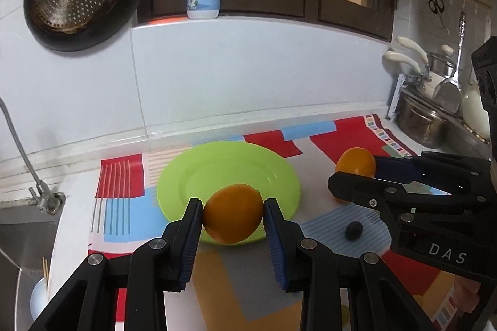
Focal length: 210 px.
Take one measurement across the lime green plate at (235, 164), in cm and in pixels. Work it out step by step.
Real span ≈ 22.2 cm
Edge pixels: (158, 182), (298, 179)
Apparent span = √((298 - 158)² + (182 - 179)²) = 140 px
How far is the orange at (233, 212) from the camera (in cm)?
11.6
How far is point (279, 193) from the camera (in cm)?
31.3
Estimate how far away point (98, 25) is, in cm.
22.6
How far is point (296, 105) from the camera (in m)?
0.463
